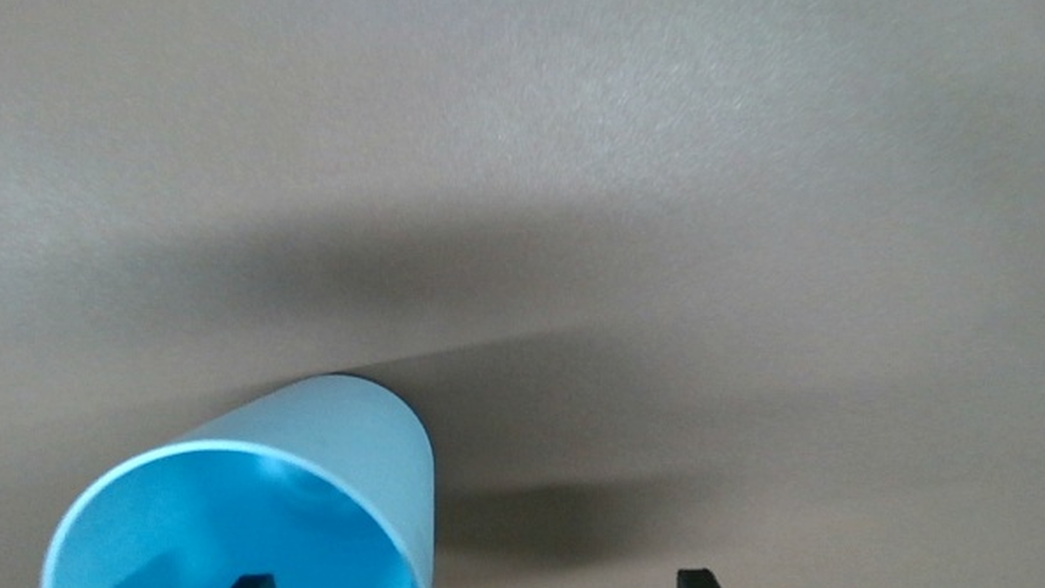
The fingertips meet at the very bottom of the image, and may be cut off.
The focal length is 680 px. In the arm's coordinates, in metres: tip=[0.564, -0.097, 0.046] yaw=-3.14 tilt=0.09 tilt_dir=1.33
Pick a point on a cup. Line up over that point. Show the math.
Cup: pixel (380, 436)
Where the gripper would land: (491, 490)
Offset right in the image ≈ -0.024 m
Offset up in the image ≈ 0.033 m
Image right, in the arm's axes = (cos(yaw), sin(yaw)) = (cos(-3.14), sin(-3.14)) = (-1.000, -0.002)
Image up, in the arm's axes = (-sin(yaw), cos(yaw)) = (0.002, -1.000)
Move = offset right * image right + offset up * image up = -0.024 * (-1.000, -0.002) + 0.033 * (0.002, -1.000) = (0.024, -0.033) m
New position = tip + move = (0.564, -0.097) + (0.024, -0.033) = (0.588, -0.130) m
Length of the move = sqrt(0.024^2 + (-0.033)^2) = 0.041 m
Lined up before the move (within 0.02 m)? 0.041 >= 0.02, so no
